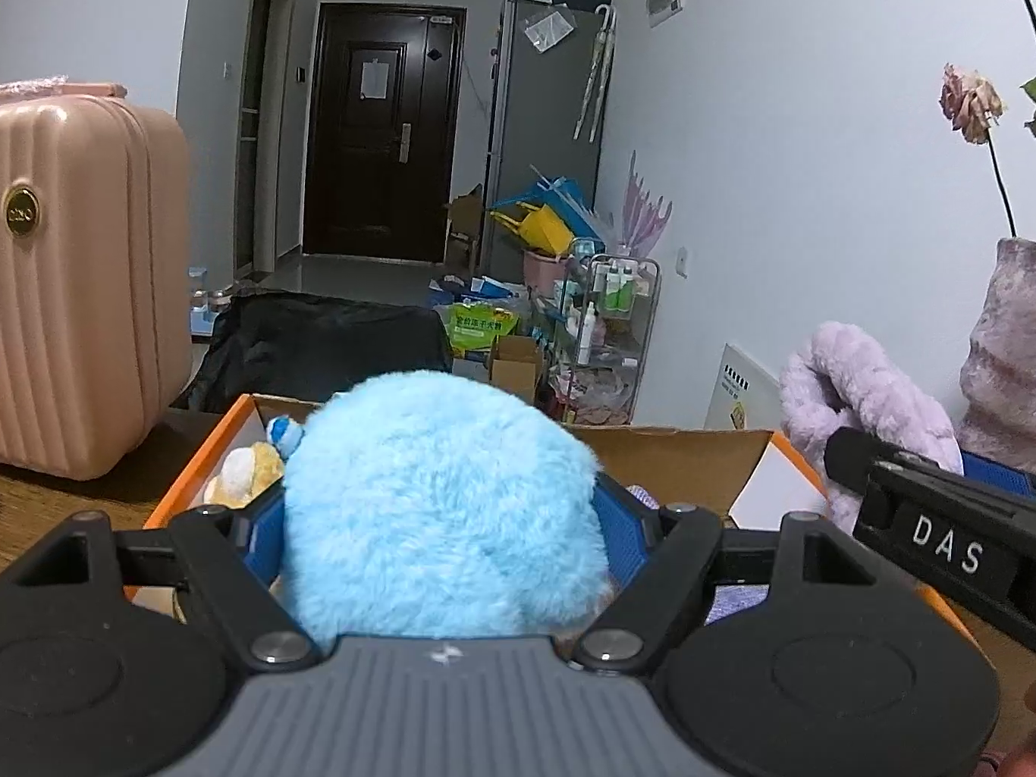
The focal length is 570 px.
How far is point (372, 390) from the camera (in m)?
0.143
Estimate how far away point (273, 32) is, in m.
3.397
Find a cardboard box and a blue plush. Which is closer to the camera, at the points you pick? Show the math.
Cardboard box: at (516, 361), depth ≈ 202.1 cm
Blue plush: at (441, 512), depth ≈ 11.7 cm
Compare the depths: 11.7 < 202.1
Closer: blue plush
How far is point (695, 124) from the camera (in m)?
1.559
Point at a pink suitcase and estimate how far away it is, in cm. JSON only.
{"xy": [19, 241], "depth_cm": 23.6}
